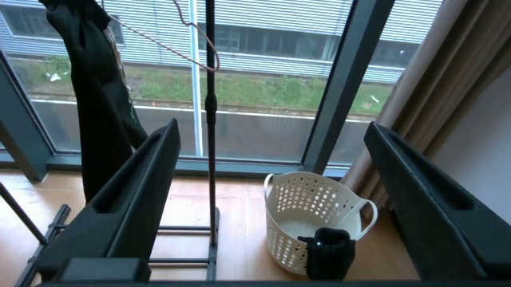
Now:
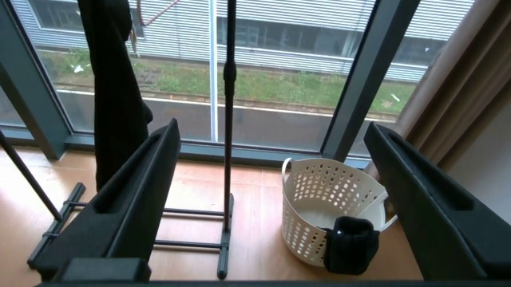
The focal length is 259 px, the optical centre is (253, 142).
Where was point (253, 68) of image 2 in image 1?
[236, 73]
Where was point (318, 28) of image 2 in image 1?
[299, 32]
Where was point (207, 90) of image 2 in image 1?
[190, 96]
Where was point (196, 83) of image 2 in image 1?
[179, 89]
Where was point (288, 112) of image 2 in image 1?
[272, 114]
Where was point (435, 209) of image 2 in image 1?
on the gripper
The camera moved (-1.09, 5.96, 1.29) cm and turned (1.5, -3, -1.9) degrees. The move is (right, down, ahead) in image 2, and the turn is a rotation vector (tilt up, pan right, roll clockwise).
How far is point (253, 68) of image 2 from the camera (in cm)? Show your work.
Match in image 1: (236, 73)
Lens distortion: small
With the camera's turn undone = (236, 73) rotated by (-1.5, 3, 1.9) degrees = (252, 80)
Parallax in y = 80 - 68 = 12 px
Pixels from centre = 80 - 142 = -62 px
Depth = (focal length * move down - pixels from centre * move ahead) / parallax = (259 * 5.96 - (-62) * 1.29) / 12 = (1543.64 - (-79.98)) / 12 = 1623.62 / 12 = 135.3 cm
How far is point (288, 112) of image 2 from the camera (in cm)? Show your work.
Match in image 1: (272, 114)
Lens distortion: small
With the camera's turn undone = (272, 114) rotated by (-1.5, 3, 1.9) degrees = (286, 122)
Parallax in y = 122 - 112 = 10 px
Pixels from centre = 122 - 142 = -20 px
Depth = (focal length * move down - pixels from centre * move ahead) / parallax = (259 * 5.96 - (-20) * 1.29) / 10 = (1543.64 - (-25.8)) / 10 = 1569.44 / 10 = 156.9 cm
